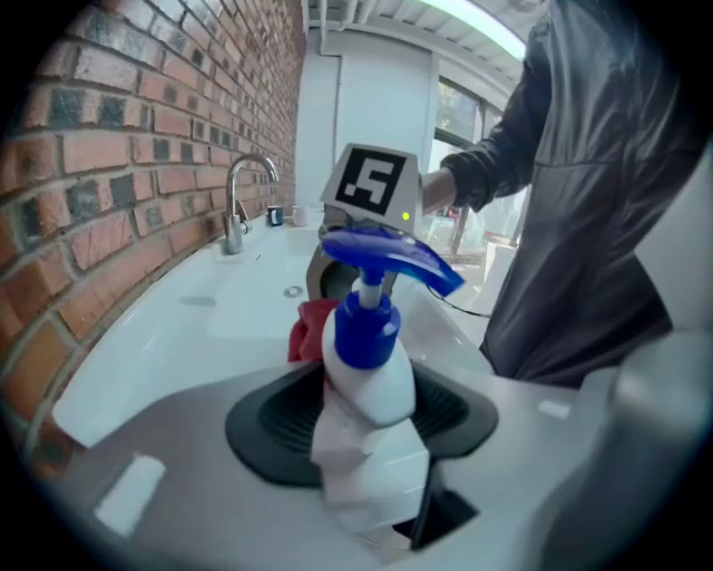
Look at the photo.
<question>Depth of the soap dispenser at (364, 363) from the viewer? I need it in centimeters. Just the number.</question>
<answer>7.6</answer>
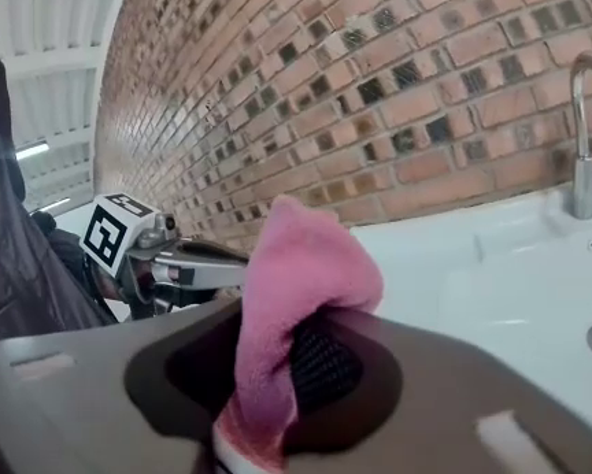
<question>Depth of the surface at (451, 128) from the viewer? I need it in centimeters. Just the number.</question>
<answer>31.9</answer>
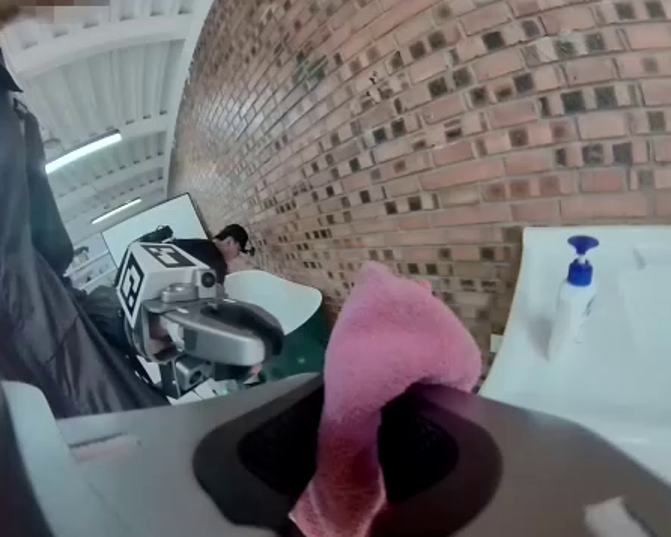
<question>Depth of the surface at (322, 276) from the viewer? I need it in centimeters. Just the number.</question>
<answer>134.5</answer>
